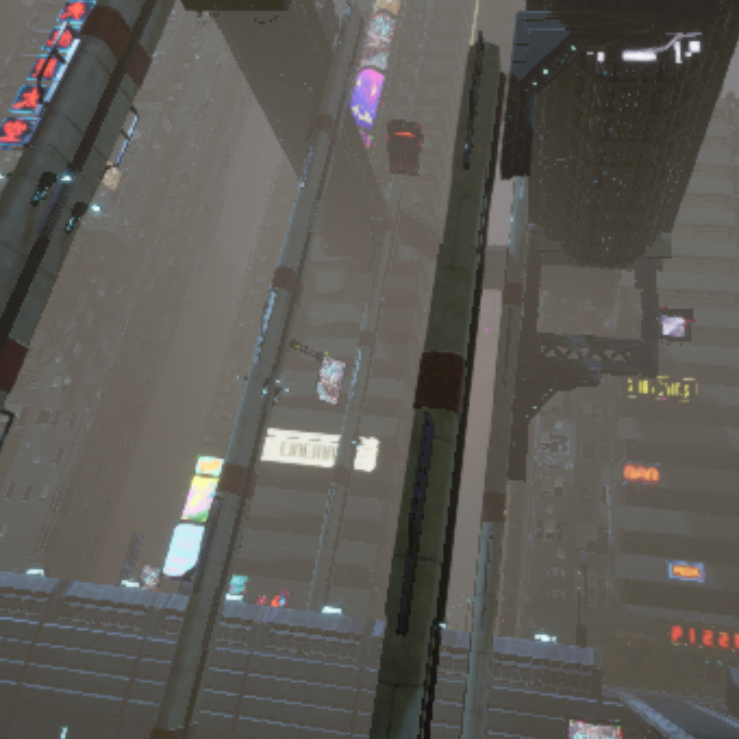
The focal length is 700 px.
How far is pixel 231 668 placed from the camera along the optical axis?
40683 millimetres

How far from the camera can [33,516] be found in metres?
61.9

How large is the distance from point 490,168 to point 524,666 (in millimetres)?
30011

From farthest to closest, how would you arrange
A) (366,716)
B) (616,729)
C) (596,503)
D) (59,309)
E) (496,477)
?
(59,309) > (596,503) > (366,716) > (616,729) > (496,477)

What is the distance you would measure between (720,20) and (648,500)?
124 feet

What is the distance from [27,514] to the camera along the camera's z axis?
6207 centimetres

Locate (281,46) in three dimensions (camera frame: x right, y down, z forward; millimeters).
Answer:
(-4799, -17724, 36737)

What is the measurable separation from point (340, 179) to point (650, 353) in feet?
89.8

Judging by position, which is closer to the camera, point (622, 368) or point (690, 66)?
point (690, 66)

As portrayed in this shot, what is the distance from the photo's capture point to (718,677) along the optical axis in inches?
1822

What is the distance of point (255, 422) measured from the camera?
103ft

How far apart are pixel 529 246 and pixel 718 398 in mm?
23468

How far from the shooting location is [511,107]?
1550 cm

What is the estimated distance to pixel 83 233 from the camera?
66.3 m

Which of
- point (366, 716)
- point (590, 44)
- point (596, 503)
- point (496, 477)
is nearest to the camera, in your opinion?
point (590, 44)

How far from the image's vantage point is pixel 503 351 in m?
29.5

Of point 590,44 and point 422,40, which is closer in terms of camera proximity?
point 590,44

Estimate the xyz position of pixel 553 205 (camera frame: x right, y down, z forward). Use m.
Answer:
(7.09, -6.31, 25.43)

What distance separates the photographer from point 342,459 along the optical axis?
45.6 metres

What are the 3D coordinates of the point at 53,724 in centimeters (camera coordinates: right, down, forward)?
(-1568, 1759, 4202)

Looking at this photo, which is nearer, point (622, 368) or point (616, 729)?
point (622, 368)

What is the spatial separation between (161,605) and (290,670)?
28.0ft

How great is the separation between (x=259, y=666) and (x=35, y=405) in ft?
118
